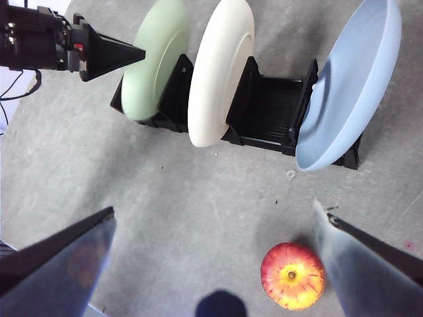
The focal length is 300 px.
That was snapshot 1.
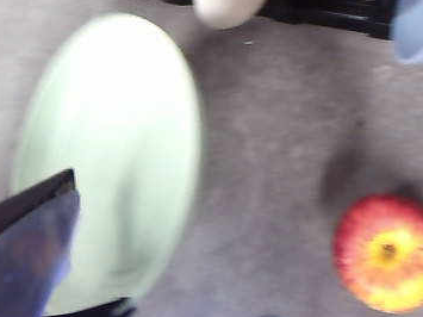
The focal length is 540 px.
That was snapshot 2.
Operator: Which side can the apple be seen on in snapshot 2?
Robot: right
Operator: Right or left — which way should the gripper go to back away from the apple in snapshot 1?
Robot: left
